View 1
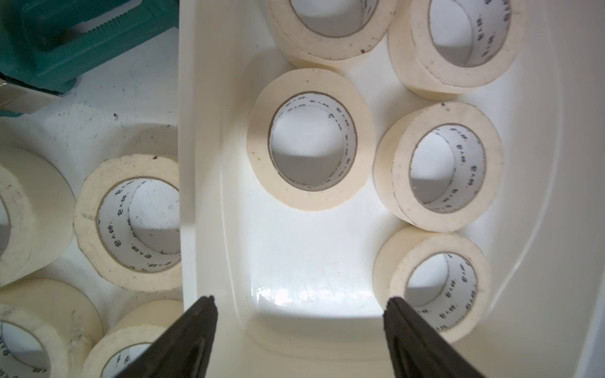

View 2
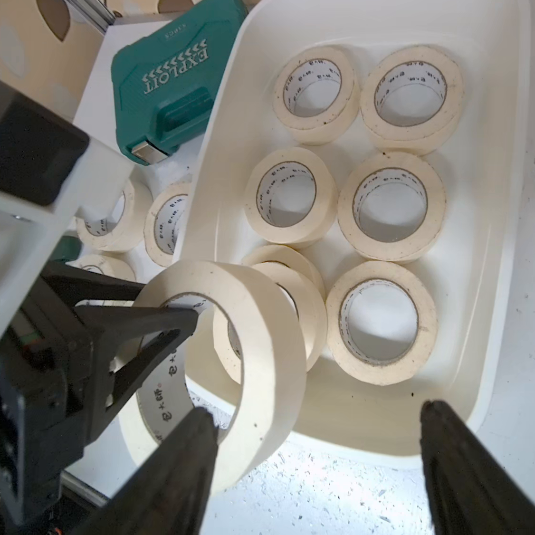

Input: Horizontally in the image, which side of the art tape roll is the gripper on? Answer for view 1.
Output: left
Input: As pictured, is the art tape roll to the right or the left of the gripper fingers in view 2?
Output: right
